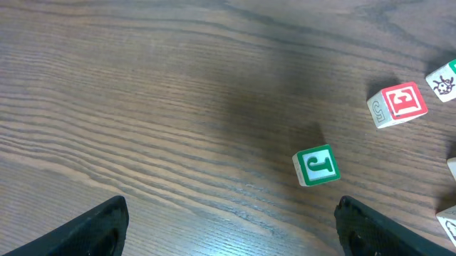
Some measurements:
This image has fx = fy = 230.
Question: If x increases rightward in the image, is the image x of the green block at (314, 160) minus the image x of the red-lettered block at (396, 105) negative or positive?
Answer: Negative.

Question: From the camera's view, if a tape measure were pulled out from the green block at (314, 160) to reach the gripper, which way would it extend, right or left?
Answer: Left.

Question: Would a person facing the camera need to reach to their left to get the red-lettered block at (396, 105)?
Answer: Yes.

